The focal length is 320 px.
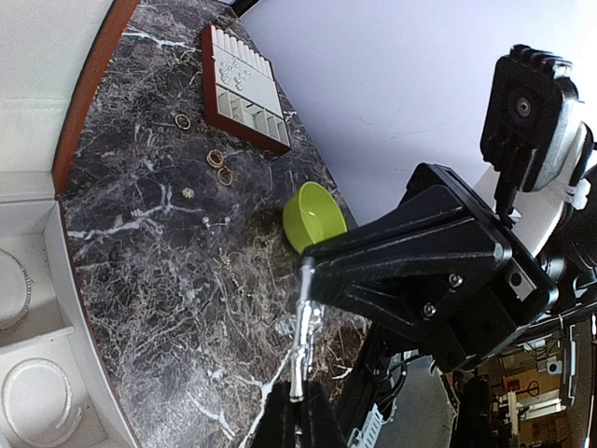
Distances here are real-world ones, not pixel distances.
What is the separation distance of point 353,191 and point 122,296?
56.8 centimetres

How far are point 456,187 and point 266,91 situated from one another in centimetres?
42.9

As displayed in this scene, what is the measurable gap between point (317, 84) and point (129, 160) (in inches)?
19.50

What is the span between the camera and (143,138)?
1.004 feet

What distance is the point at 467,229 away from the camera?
0.124 meters

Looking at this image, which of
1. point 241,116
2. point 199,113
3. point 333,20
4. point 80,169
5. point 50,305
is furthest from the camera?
point 333,20

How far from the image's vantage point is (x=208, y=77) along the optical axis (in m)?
0.413

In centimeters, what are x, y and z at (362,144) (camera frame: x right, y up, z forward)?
(15.5, 17.5, 66.3)

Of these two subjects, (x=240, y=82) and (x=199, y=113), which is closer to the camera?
(x=199, y=113)

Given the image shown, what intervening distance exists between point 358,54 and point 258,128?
320 mm

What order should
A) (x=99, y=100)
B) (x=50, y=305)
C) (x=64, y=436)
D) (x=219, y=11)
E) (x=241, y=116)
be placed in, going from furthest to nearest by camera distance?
(x=219, y=11)
(x=241, y=116)
(x=99, y=100)
(x=50, y=305)
(x=64, y=436)

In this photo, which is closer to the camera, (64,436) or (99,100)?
(64,436)

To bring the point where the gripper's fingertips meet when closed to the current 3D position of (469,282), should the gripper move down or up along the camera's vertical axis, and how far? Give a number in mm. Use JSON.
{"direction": "up", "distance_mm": 29}

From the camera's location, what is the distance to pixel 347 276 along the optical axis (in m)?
0.117

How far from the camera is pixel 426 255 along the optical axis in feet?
0.382

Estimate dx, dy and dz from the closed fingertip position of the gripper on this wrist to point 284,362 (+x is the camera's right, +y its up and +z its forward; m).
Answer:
(-0.010, -0.105, 0.258)

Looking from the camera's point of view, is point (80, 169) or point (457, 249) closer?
point (457, 249)

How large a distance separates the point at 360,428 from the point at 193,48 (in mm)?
633

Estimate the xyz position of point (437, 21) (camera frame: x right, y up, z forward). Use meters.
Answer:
(0.292, 0.404, 0.498)

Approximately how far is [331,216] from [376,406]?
327 millimetres

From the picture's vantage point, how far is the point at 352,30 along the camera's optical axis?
57.8cm

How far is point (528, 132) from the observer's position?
0.093m

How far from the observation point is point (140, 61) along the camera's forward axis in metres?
0.334

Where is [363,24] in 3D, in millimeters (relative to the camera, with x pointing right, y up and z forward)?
(151, 416, 564)

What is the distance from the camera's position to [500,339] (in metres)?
0.118

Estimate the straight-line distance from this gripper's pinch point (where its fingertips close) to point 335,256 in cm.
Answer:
5.2

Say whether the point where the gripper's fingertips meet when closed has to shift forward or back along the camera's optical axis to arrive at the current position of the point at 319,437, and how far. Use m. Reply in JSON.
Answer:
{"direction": "back", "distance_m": 0.031}
